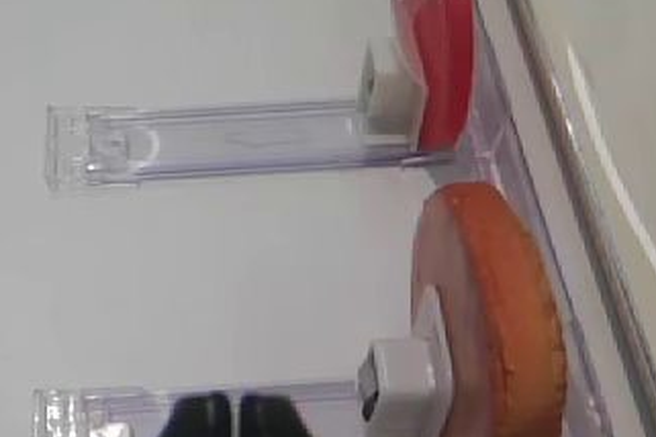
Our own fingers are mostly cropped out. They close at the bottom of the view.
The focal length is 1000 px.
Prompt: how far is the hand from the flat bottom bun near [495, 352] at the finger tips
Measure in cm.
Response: Around 15.0 centimetres.

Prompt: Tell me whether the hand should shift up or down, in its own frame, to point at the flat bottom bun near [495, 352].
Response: Down.

